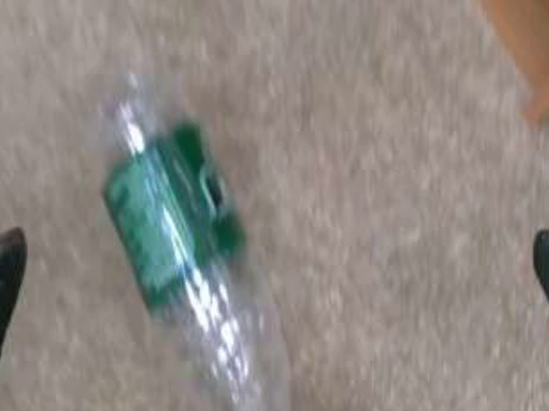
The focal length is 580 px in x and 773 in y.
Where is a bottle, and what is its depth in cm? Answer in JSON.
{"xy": [166, 198], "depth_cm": 27.1}
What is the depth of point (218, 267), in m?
0.273
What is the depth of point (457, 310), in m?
0.340
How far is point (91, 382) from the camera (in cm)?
30.7
